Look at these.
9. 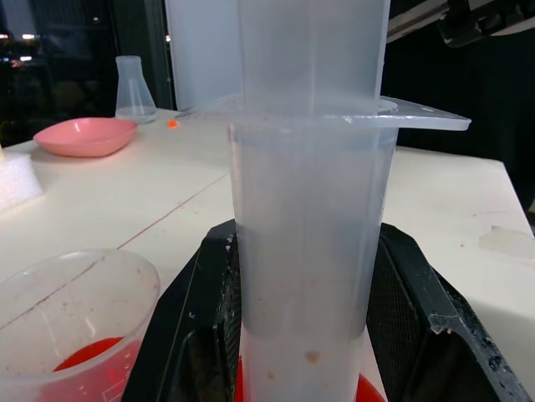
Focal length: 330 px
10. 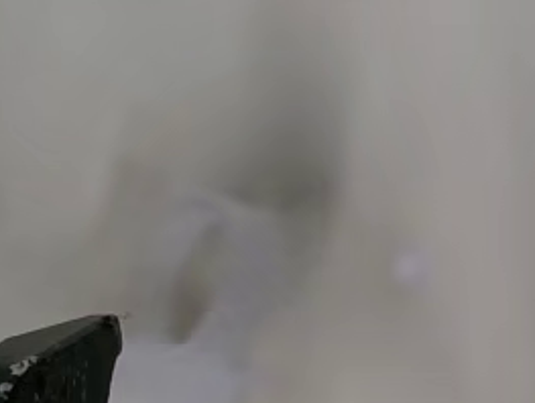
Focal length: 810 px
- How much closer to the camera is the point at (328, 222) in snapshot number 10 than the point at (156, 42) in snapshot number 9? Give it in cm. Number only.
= 88.6
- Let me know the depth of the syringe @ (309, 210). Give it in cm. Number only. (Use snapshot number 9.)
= 6.8
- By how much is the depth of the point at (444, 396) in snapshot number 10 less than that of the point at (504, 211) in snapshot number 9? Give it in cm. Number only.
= 27.4
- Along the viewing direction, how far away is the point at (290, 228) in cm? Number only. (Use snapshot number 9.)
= 6.9
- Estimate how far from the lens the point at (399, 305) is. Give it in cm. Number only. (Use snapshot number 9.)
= 6.5
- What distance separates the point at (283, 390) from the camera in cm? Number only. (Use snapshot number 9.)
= 8.8
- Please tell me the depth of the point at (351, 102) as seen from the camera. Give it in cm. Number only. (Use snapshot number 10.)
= 16.4
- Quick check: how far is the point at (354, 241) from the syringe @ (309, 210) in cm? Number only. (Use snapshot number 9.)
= 1.3
